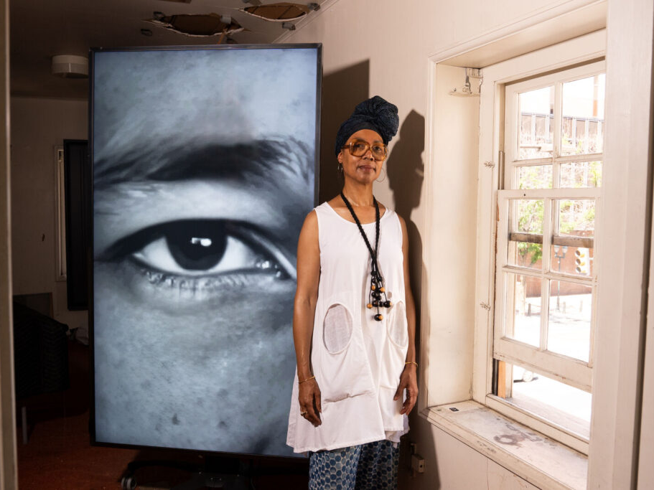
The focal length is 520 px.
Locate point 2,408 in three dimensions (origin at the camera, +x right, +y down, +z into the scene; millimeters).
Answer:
(-278, 140, 442)

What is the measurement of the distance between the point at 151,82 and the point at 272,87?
0.52m

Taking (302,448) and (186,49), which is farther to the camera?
(186,49)

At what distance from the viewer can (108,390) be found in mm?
2257

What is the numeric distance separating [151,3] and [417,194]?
1.91 meters

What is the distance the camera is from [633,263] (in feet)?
2.43

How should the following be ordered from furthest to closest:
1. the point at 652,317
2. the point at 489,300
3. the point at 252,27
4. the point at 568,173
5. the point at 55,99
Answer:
the point at 55,99
the point at 252,27
the point at 489,300
the point at 568,173
the point at 652,317

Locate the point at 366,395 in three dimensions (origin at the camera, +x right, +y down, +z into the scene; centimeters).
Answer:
(13, 50, 172)

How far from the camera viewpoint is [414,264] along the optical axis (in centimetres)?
207

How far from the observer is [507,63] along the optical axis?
6.22 feet

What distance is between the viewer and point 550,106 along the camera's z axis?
179 centimetres

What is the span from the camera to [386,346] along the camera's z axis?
1788 millimetres

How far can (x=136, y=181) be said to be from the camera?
2.19m

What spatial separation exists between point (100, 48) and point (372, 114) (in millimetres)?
1239

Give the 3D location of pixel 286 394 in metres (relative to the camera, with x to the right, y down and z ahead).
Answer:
(-0.17, 0.63, 2.19)

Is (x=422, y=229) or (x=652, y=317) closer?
(x=652, y=317)

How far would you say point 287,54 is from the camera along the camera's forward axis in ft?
6.93

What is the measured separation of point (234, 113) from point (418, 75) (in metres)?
0.75

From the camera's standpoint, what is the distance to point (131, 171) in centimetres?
219

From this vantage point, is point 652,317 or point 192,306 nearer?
point 652,317

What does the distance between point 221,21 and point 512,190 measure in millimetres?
2001

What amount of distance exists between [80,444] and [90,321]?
1343 mm

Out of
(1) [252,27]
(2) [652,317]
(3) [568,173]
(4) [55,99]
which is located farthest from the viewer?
(4) [55,99]
